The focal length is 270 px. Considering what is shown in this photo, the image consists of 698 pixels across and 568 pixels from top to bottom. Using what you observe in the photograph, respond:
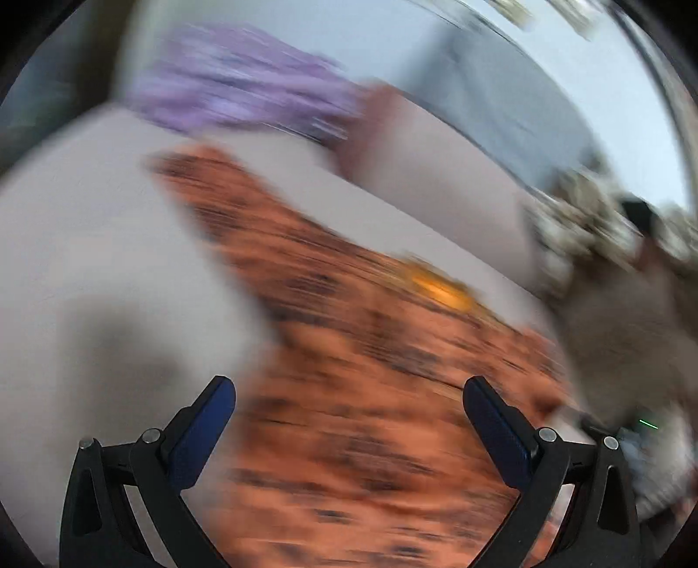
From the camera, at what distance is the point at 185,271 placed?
8.36 inches

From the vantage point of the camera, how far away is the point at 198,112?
0.31m

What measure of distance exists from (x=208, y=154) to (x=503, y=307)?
2.015ft

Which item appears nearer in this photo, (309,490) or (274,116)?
(309,490)

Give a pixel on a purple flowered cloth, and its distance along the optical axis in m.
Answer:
(236, 96), 0.331 m

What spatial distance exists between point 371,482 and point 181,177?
38.3cm

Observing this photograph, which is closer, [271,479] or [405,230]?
[271,479]

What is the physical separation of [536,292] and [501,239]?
26.7cm

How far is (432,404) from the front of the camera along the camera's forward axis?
25.1 cm

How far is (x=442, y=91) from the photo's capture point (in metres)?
0.48

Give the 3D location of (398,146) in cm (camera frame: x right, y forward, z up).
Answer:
(10.0, 46.6, 30.4)

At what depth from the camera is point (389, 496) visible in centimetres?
17.1

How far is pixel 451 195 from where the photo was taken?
1.721 feet

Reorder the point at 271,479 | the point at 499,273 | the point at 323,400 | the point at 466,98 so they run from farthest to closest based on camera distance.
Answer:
the point at 499,273
the point at 466,98
the point at 323,400
the point at 271,479

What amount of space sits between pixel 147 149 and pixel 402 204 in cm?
48.7

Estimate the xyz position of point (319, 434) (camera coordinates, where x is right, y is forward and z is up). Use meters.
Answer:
(-0.021, 0.182, -0.101)

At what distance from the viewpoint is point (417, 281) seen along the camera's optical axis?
0.36 metres

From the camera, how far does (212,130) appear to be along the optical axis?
34.7 cm
